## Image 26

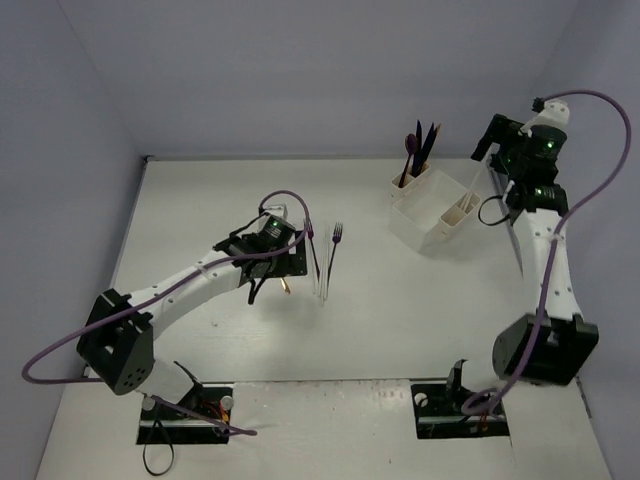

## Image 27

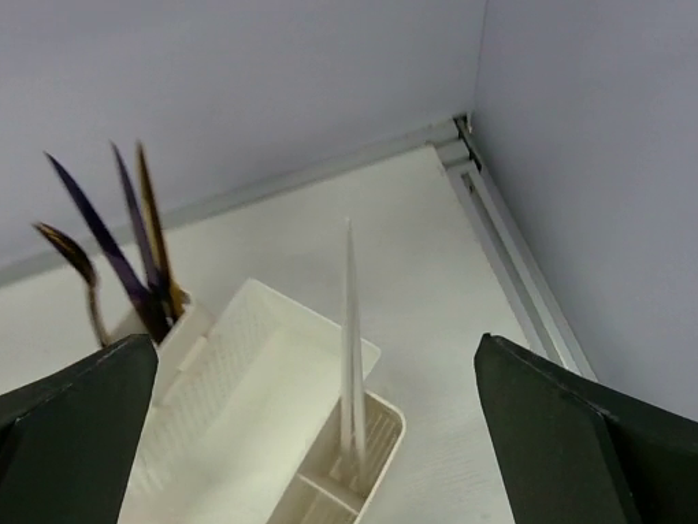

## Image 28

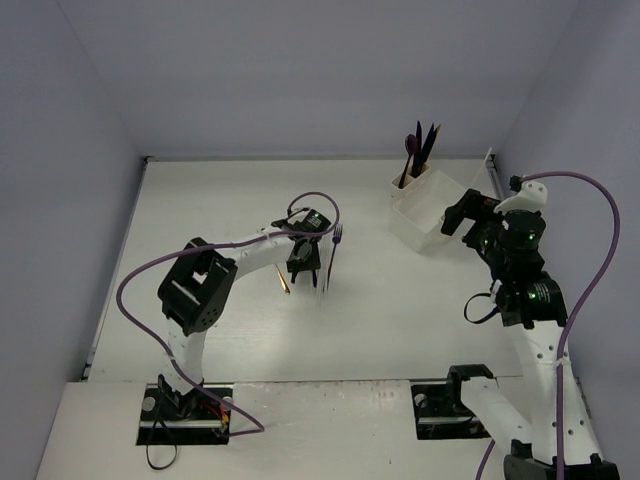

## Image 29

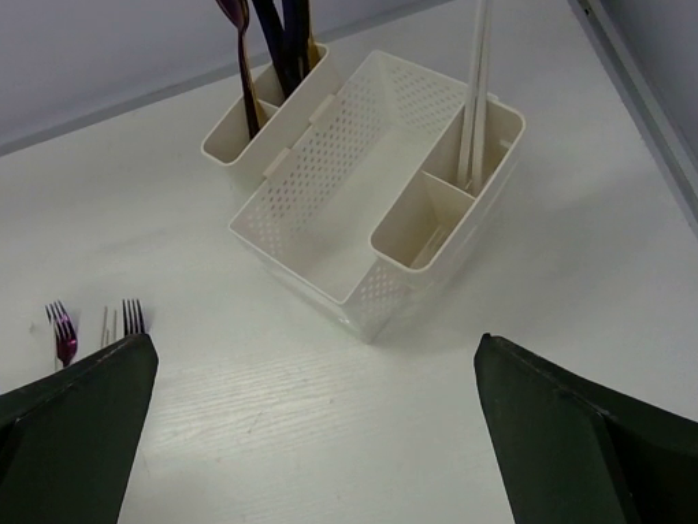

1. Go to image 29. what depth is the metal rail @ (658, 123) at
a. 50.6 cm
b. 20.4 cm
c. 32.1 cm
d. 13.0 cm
a.
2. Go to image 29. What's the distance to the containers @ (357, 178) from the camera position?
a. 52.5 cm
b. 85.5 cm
a.
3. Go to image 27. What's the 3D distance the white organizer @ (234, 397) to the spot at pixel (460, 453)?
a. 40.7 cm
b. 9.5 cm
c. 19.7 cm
c.
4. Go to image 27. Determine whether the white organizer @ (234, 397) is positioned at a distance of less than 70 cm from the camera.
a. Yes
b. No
a.
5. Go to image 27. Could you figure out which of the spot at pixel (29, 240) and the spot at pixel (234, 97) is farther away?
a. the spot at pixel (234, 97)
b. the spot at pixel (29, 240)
b.
